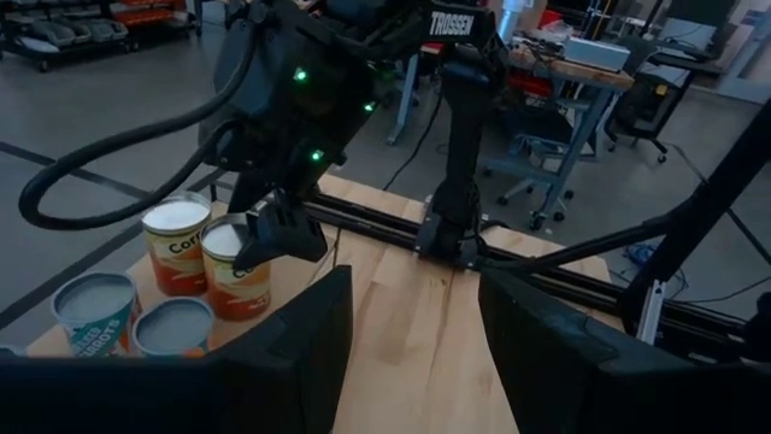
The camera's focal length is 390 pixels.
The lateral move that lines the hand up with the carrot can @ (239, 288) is 16 centimeters to the left.
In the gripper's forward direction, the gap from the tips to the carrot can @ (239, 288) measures 25 centimeters.
